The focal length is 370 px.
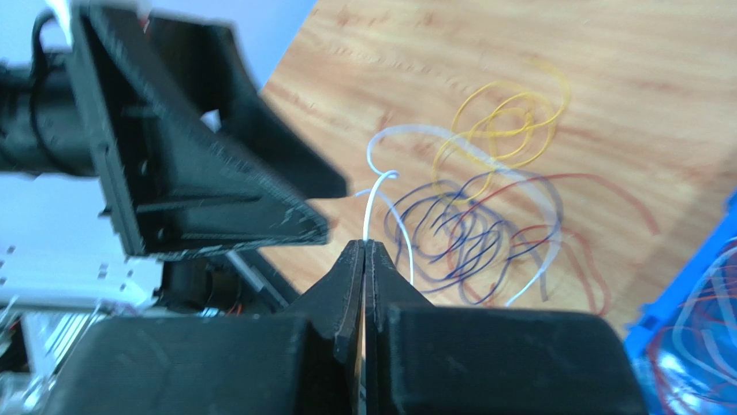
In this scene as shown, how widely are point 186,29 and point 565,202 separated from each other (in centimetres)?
39.0

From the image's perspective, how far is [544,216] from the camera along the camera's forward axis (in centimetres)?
41.6

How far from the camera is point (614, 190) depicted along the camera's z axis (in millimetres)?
389

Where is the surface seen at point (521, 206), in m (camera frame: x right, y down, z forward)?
(0.178, -0.002, 0.432)

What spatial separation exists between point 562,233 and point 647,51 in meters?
0.224

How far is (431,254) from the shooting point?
18.56 inches

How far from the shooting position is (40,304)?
43.9 cm

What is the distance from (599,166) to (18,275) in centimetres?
63.4

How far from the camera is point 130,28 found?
131 mm

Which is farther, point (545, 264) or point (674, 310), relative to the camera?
point (545, 264)

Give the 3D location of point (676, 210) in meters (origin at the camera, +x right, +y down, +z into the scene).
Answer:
(0.296, 0.003, 0.358)

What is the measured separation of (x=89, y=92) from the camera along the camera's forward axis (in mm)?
143

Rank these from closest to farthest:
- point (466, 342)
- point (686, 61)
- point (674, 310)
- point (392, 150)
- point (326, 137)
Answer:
point (466, 342)
point (674, 310)
point (686, 61)
point (392, 150)
point (326, 137)

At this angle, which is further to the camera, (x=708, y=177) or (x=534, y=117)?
(x=534, y=117)

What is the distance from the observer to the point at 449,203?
18.76 inches

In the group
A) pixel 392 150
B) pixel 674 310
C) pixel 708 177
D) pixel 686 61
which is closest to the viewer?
pixel 674 310

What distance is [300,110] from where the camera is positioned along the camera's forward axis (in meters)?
0.679

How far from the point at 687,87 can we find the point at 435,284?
1.100 feet

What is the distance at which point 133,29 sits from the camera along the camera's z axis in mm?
132

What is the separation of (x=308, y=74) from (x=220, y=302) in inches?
16.98

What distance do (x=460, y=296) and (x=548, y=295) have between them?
9.4 centimetres

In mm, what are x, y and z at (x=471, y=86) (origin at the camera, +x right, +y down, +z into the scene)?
(141, -167, 513)

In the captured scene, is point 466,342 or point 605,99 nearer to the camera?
point 466,342
